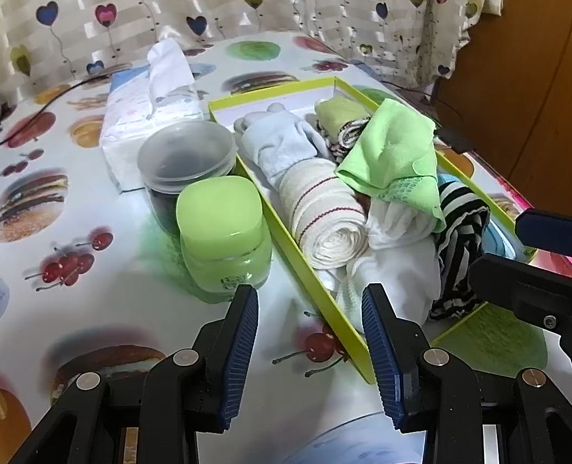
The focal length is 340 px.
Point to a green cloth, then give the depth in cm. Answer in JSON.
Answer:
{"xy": [390, 153], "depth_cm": 17.9}

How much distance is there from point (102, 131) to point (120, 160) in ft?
0.107

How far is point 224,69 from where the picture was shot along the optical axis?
43.5 centimetres

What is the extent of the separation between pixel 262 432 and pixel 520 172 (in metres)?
1.035

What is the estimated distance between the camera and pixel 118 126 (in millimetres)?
225

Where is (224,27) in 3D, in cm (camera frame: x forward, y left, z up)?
(60.9, 13.8, 43.2)

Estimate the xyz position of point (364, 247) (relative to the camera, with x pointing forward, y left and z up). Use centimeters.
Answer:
(19.6, -4.6, -0.9)

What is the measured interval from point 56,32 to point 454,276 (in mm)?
703

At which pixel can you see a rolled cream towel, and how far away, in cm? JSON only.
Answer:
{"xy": [325, 213], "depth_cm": 18.2}

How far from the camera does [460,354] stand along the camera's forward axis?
0.591ft

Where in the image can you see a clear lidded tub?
(187, 158)

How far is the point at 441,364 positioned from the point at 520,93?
99.8 centimetres

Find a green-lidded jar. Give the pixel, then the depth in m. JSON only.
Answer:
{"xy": [222, 234], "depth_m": 0.168}

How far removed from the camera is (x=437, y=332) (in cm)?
18.8

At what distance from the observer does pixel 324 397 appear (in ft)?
0.559

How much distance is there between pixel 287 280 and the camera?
0.219 metres

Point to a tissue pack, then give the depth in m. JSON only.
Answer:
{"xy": [146, 109], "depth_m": 0.230}

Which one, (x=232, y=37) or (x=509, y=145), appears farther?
(x=509, y=145)

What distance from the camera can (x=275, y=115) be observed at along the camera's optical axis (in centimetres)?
25.7

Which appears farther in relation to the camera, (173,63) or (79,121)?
(79,121)

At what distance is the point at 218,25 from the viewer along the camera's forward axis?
600mm

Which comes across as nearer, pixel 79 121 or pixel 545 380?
pixel 545 380

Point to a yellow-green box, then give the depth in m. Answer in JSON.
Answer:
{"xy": [303, 273], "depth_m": 0.198}
